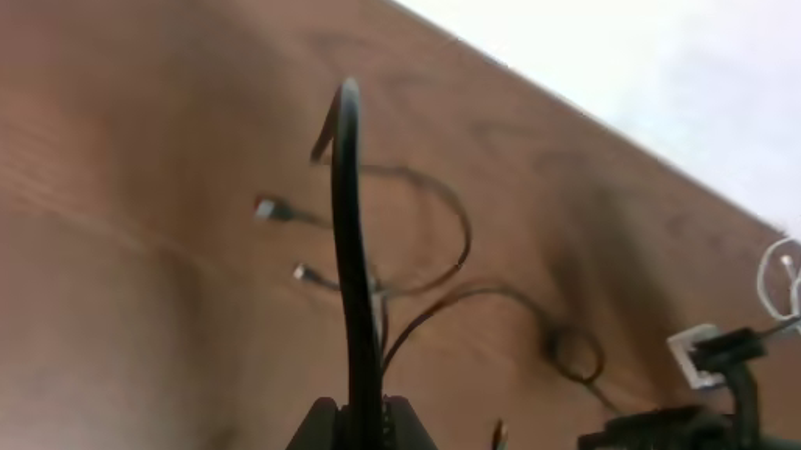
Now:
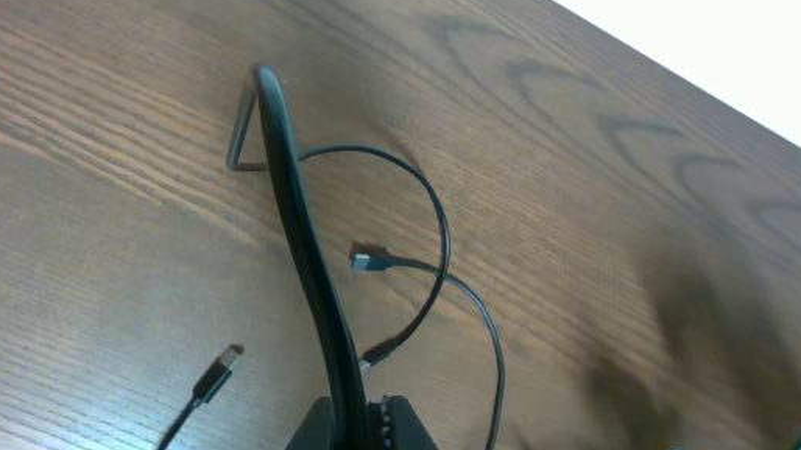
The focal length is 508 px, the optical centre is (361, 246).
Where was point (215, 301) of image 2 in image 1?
[107, 309]
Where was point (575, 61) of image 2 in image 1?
[444, 73]
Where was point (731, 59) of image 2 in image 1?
[573, 71]
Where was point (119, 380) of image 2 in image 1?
[3, 397]
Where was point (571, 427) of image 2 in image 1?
[461, 402]
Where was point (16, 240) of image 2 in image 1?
out of view
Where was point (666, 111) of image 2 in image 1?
[525, 116]
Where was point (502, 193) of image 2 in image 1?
[385, 193]
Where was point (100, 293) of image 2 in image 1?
out of view
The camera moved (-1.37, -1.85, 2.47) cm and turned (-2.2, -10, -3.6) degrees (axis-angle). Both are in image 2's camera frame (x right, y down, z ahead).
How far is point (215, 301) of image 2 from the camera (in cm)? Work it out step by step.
In image 1: (107, 309)
Lens distortion: small
Corrected for the turn = (107, 309) rotated by (2.2, 10, 3.6) degrees = (208, 273)
Parallax in y = 273 - 301 = -28 px
Pixels from centre = 273 - 246 = 27 px
Depth = (focal length * move down - pixels from centre * move ahead) / parallax = (508 * (-1.85) - 27 * 2.47) / (-28) = (-939.8 - 66.69) / (-28) = -1006.49 / (-28) = 35.9 cm
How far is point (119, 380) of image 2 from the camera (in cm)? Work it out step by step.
In image 1: (3, 397)
Lens distortion: small
Corrected for the turn = (3, 397) rotated by (2.2, 10, 3.6) degrees = (118, 345)
Parallax in y = 345 - 380 = -35 px
Pixels from centre = 345 - 246 = 99 px
Depth = (focal length * move down - pixels from centre * move ahead) / parallax = (508 * (-1.85) - 99 * 2.47) / (-35) = (-939.8 - 244.53) / (-35) = -1184.33 / (-35) = 33.8 cm
